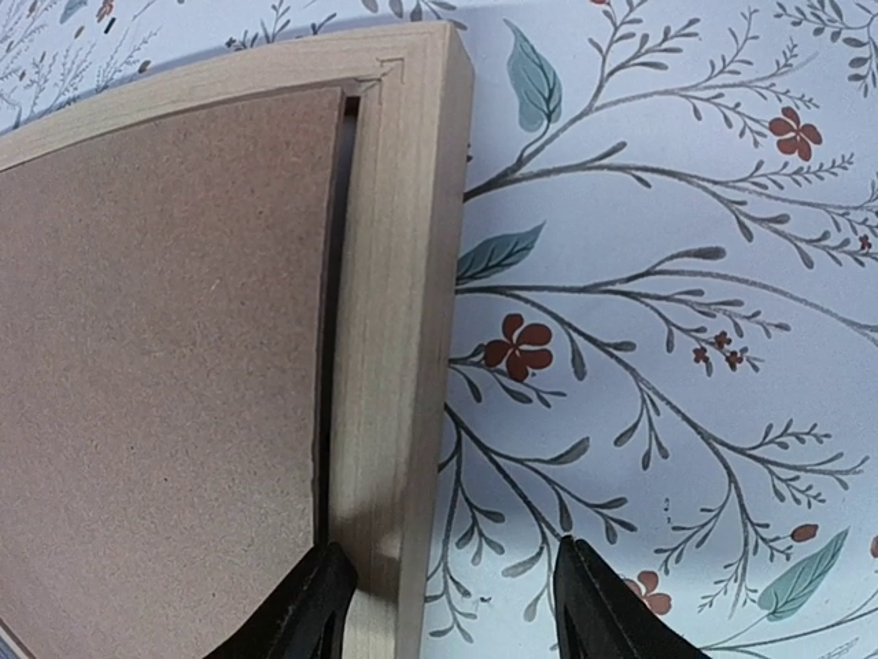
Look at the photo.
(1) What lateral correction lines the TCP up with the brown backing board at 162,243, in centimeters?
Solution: 7.2 cm to the left
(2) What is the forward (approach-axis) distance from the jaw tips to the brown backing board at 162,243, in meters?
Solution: 0.041 m
